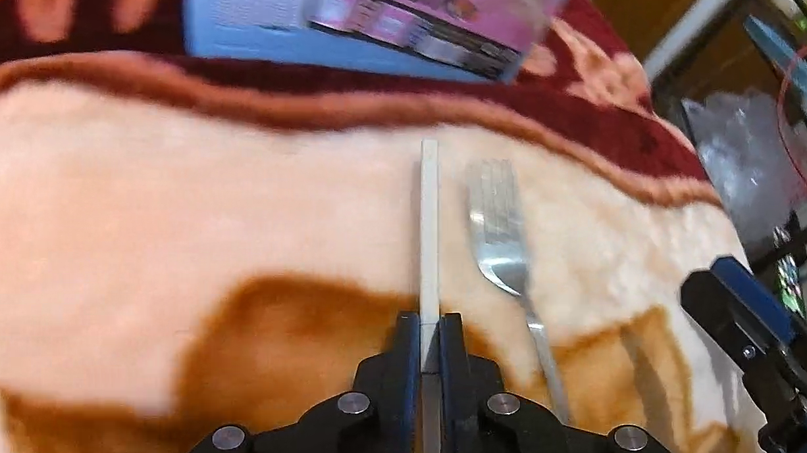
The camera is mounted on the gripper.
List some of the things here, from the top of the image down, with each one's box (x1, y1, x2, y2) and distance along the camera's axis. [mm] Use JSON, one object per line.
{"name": "clear plastic bag", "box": [684, 92, 804, 251], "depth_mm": 385}
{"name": "silver metal fork", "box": [467, 160, 570, 423], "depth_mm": 160}

